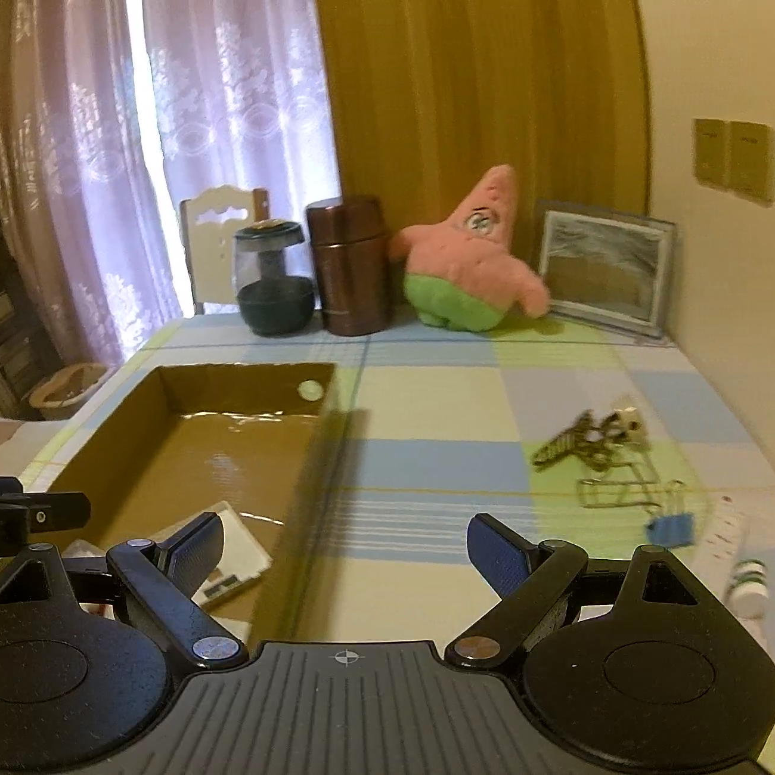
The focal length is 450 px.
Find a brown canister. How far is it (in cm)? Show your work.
Pixel: (348, 240)
Endpoints: (314, 272), (387, 260)
Size in the image = √((387 - 314)² + (272 - 260)²) = 74 px
True size ≈ 10.3 cm
Depth = focal length · true size / size in the image = 450 · 10.3 / 74 = 62.6 cm
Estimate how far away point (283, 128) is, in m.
1.297
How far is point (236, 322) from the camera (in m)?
0.724
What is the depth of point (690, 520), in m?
0.263
